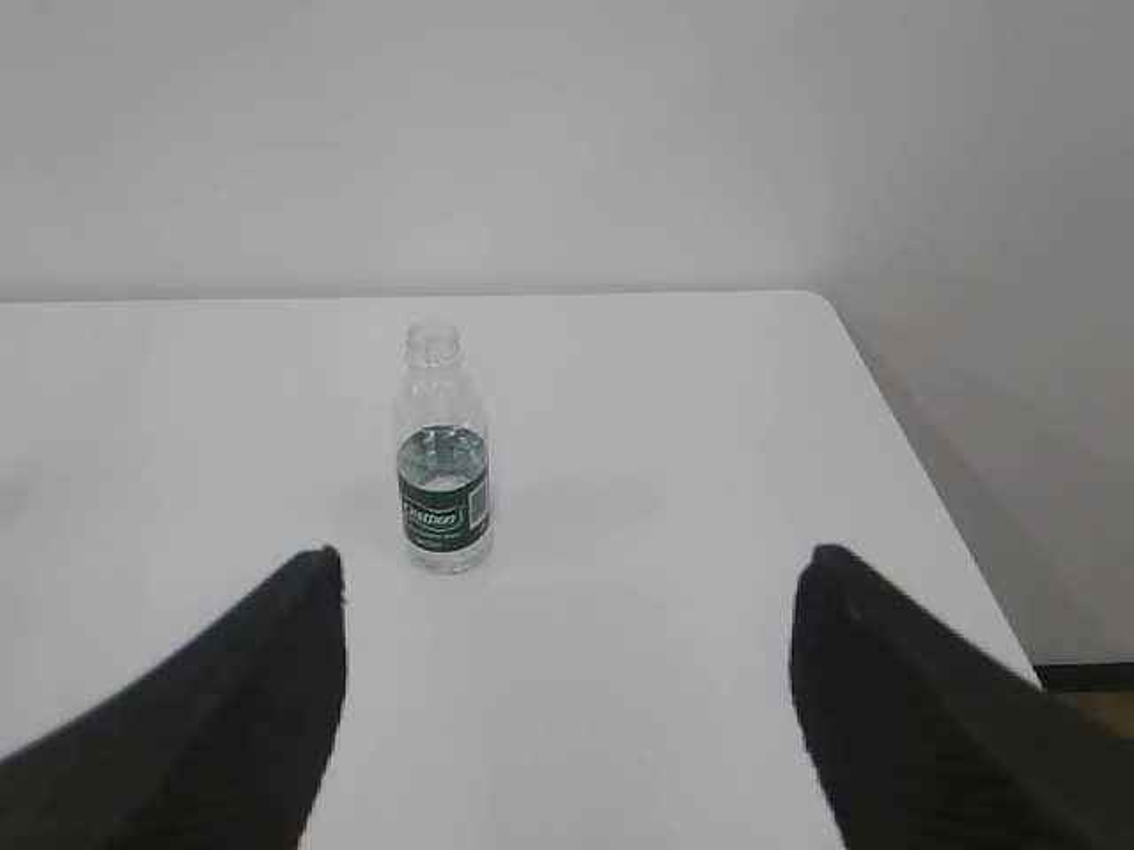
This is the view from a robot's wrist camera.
Input: How much jaw opening does the bottle at (443,424) require (centimetres)? A rough figure will do. Tell me briefly.
Output: The bottle at (443,424) is roughly 5 cm across.
Input: How long would the bottle at (443,424) be if I held it up to a ruler (centimetres)? A rough figure will do. Tell me briefly.
Output: The overall length of the bottle at (443,424) works out to 16 cm.
Input: what is distance of the bottle at (443,424) to the camera
[centimetres] A rough figure will do. Tell me briefly.
Output: From the viewpoint of this photo, the bottle at (443,424) is 50 cm away.
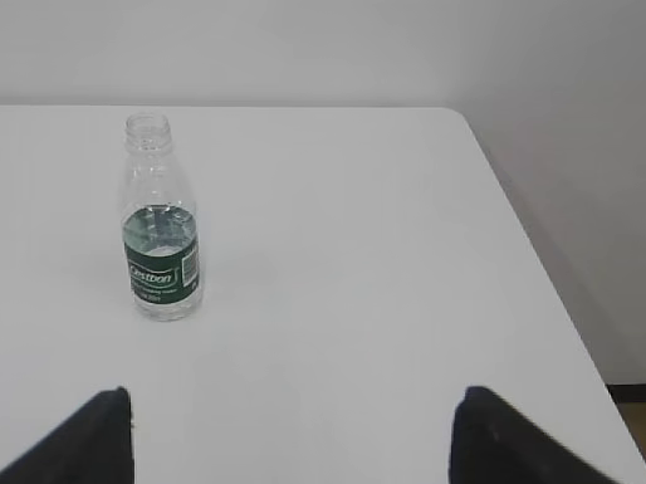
Input: what is distance of the bottle at (156,208) to the camera
[centimetres] A rough figure will do. Tell me briefly.
Output: From the viewpoint of this photo, the bottle at (156,208) is 44 cm away.
